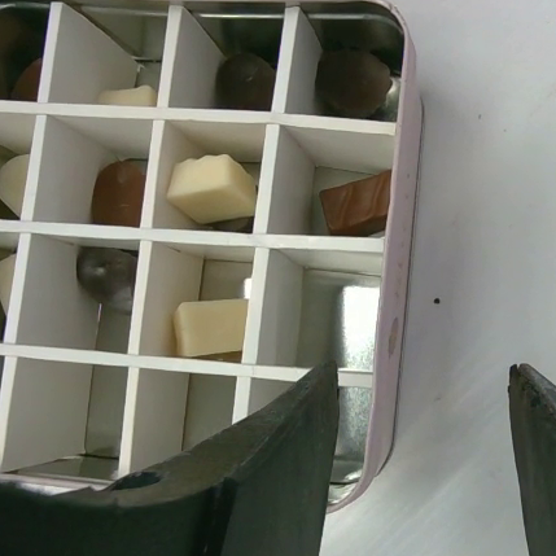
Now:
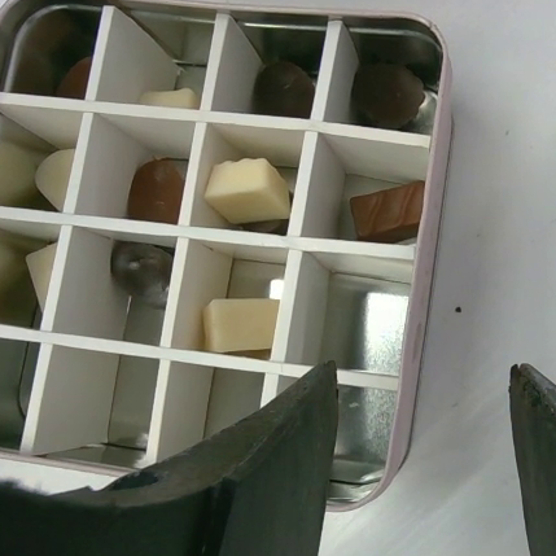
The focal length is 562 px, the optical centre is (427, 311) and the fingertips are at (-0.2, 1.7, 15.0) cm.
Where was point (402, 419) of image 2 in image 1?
[381, 415]
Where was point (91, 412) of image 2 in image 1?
[66, 423]
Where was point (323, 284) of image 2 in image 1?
[296, 281]
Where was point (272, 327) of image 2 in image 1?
[242, 328]
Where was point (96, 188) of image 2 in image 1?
[55, 193]
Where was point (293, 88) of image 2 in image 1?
[256, 80]
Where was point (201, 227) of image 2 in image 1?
[165, 228]
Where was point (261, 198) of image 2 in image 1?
[225, 196]
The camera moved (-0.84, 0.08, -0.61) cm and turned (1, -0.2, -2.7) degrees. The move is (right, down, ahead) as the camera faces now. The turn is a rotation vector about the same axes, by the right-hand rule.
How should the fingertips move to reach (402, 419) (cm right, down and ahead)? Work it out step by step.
Match in image 1: (381, 415)
Lens distortion: small
With the camera's turn undone = (381, 415) rotated by (-1, 0.2, 2.7) degrees = (378, 423)
Parallax in x = 378 - 402 = -24 px
Pixels from centre = 378 - 427 = -49 px
Depth = (focal length * move right - pixels from centre * move ahead) / parallax = (562 * (-0.84) - (-49) * (-0.61)) / (-24) = (-472.08 - 29.89) / (-24) = -501.97 / (-24) = 20.9 cm
Right of the camera = (x - centre x) * depth / focal length = (402 - 427) * 20.9 / 562 = -0.9 cm
Down from the camera = (y - centre y) * depth / focal length = (419 - 311) * 20.9 / 562 = 4.0 cm
Offset = (right, down, depth) - fingertips = (-0.9, 4.0, 20.9) - (-0.2, 1.7, 15.0) = (-0.7, 2.3, 5.9) cm
Between the fingers? no
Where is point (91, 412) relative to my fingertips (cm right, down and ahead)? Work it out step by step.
Match in image 1: (66, 423)
Lens distortion: small
With the camera's turn undone = (66, 423) rotated by (-1, 0.2, 2.7) degrees = (62, 416)
Parallax in x = 62 - 91 = -29 px
Pixels from centre = 62 - 427 = -365 px
Depth = (focal length * move right - pixels from centre * move ahead) / parallax = (562 * (-0.84) - (-365) * (-0.61)) / (-29) = (-472.08 - 222.65) / (-29) = -694.73 / (-29) = 24.0 cm
Right of the camera ≈ -14.5 cm
Down from the camera ≈ 4.4 cm
Offset = (right, down, depth) - fingertips = (-14.5, 4.4, 24.0) - (-0.2, 1.7, 15.0) = (-14.3, 2.7, 9.0) cm
Between the fingers? no
